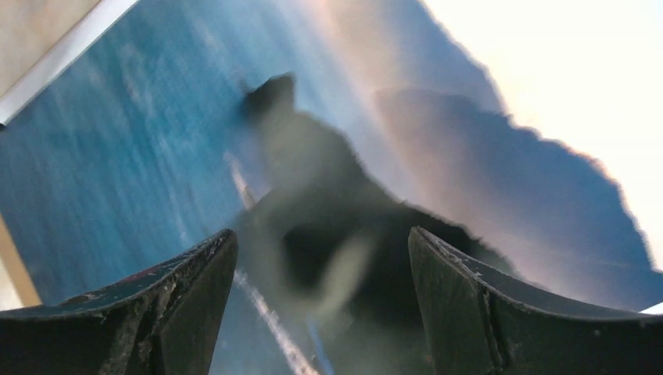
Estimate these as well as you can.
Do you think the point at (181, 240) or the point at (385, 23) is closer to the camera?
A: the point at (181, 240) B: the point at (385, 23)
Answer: B
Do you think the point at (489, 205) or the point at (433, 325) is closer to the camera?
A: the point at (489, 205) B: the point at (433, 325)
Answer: B
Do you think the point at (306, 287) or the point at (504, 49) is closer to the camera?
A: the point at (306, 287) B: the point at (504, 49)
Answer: B
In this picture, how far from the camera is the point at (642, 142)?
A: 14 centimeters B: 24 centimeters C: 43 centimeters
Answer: A
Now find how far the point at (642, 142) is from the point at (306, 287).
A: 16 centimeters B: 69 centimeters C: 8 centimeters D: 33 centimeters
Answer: A
